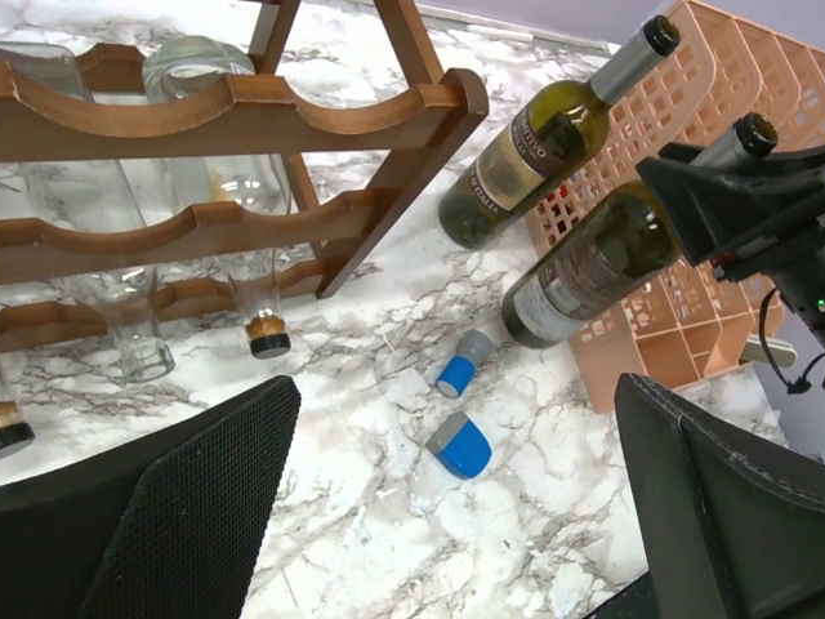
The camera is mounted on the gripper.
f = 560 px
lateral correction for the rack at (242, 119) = left
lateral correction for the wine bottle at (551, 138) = right
